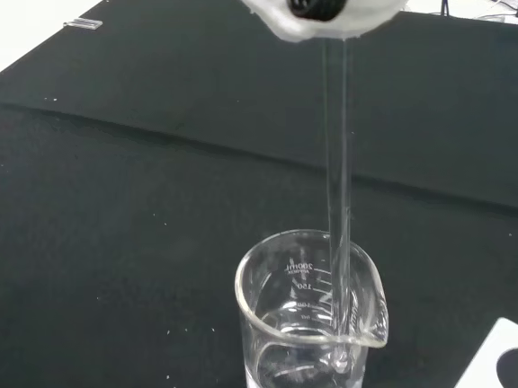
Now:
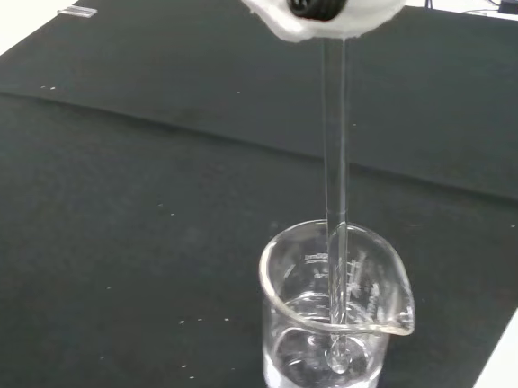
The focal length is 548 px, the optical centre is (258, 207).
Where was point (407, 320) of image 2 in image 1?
[382, 332]
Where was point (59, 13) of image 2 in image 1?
[66, 25]
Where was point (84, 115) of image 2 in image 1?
[83, 126]
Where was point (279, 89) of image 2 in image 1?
[277, 98]
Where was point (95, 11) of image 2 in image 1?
[101, 22]
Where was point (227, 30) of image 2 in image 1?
[228, 40]
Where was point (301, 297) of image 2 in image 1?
[285, 308]
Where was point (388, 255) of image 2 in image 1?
[366, 266]
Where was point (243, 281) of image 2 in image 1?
[231, 291]
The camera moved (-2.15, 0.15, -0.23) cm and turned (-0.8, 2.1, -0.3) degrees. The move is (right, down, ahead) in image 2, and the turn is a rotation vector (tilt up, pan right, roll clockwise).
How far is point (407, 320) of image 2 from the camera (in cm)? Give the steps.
Match in image 1: (382, 332)
Lens distortion: small
With the camera's turn undone = (382, 332) rotated by (0.8, -2.1, 0.3) degrees = (360, 324)
Disparity in x = 360 − 407 = -47 px
Pixels from centre = 360 − 258 = 102 px
Depth = (focal length × move right − pixels from centre × move ahead) / disparity = (548 × (-2.15) − 102 × (-0.23)) / (-47) = (-1178.2 − (-23.46)) / (-47) = -1154.74 / (-47) = 24.6 cm
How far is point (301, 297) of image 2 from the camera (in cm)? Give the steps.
Match in image 1: (285, 308)
Lens distortion: small
With the camera's turn undone = (285, 308) rotated by (0.8, -2.1, 0.3) degrees = (264, 300)
Disparity in x = 264 − 301 = -37 px
Pixels from centre = 264 − 258 = 6 px
Depth = (focal length × move right − pixels from centre × move ahead) / disparity = (548 × (-2.15) − 6 × (-0.23)) / (-37) = (-1178.2 − (-1.38)) / (-37) = -1176.82 / (-37) = 31.8 cm
